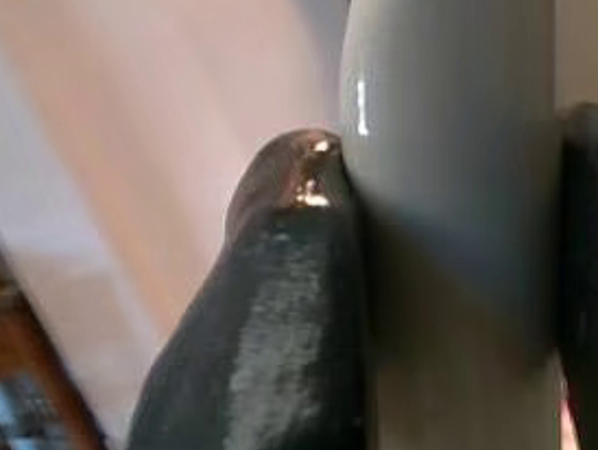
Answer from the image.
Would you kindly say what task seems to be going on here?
Gripping or holding a smooth object
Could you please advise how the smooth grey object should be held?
Firmly but gently, keeping it steady
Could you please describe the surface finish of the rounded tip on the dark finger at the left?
Shiny, with bright highlights
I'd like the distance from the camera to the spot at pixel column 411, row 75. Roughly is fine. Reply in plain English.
Approximately 0.07 m.
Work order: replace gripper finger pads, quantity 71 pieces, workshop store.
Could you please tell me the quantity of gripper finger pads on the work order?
71 pieces
